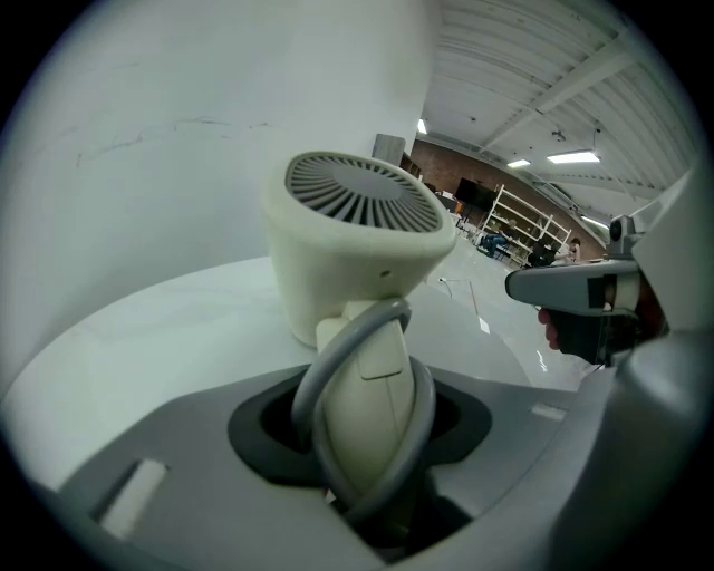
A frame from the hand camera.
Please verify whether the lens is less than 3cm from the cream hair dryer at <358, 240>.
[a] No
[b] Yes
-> a
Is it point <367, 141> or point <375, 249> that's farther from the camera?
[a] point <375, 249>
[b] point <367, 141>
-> b
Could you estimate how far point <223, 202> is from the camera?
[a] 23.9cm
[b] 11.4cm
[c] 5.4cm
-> a
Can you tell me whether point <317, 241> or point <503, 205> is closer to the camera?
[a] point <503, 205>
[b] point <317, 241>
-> b
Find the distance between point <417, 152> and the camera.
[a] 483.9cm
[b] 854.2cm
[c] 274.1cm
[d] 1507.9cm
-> a
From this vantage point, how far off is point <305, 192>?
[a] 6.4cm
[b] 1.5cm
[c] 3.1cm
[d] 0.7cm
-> a
